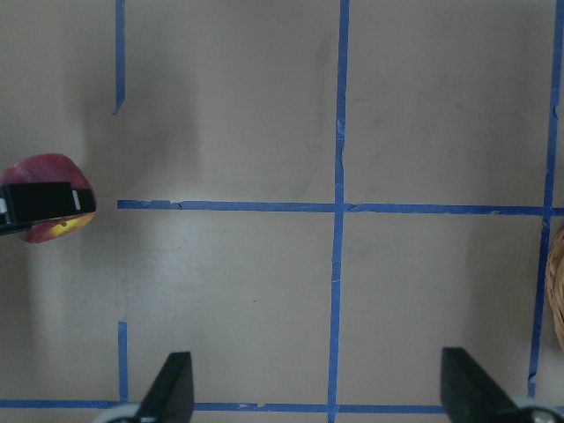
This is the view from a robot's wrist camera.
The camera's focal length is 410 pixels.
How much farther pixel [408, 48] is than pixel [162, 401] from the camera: 333 mm.
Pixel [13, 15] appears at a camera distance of 439 mm.
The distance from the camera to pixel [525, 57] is 448 mm.
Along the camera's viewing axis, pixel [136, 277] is 469 mm out.
